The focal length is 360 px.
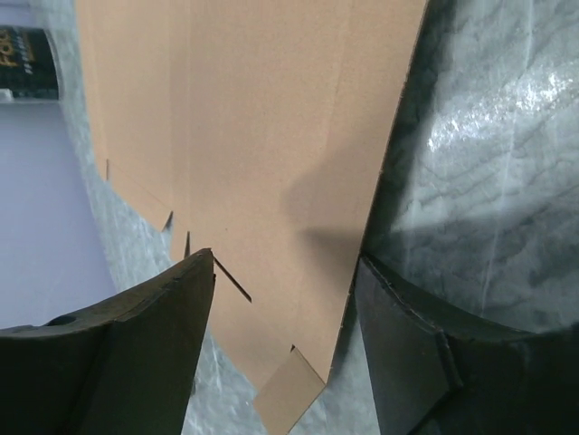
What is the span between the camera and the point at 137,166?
0.33 metres

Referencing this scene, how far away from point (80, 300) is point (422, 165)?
0.59 meters

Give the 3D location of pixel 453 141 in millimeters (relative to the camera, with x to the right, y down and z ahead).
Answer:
(49, -23, 111)

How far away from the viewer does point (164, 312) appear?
0.10m

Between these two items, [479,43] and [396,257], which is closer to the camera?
[479,43]

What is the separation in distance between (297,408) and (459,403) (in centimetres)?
15.5

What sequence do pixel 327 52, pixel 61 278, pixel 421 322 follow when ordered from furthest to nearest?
pixel 61 278 > pixel 327 52 > pixel 421 322

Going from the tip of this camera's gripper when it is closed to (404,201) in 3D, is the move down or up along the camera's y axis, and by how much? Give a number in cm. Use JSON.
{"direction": "up", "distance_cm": 2.3}

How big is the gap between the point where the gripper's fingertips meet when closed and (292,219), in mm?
26

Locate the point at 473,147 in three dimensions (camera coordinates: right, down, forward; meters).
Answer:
(0.053, -0.020, 0.106)

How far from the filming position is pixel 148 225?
0.35m

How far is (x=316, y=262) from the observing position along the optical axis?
162mm

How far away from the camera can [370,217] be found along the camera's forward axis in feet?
0.47

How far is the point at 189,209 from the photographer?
0.848 ft

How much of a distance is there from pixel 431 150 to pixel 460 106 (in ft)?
0.05

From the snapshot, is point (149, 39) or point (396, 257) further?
point (149, 39)

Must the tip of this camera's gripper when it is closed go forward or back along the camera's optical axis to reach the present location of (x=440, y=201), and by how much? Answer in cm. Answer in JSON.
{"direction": "back", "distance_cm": 3.1}

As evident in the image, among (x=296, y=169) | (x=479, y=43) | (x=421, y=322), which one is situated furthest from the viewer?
(x=296, y=169)

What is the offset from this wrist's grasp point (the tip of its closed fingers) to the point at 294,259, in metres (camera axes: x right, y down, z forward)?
(0.004, 0.003, 0.025)

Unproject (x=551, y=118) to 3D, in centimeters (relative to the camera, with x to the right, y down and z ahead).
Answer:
(6.6, -2.5, 9.0)

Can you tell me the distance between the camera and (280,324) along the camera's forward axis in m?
0.20

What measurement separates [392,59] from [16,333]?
0.12 meters

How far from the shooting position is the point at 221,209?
0.22 metres

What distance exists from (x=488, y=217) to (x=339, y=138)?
0.06 m

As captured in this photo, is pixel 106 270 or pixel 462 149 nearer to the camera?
pixel 462 149

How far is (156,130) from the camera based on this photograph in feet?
0.90

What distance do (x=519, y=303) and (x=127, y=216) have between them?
0.40m
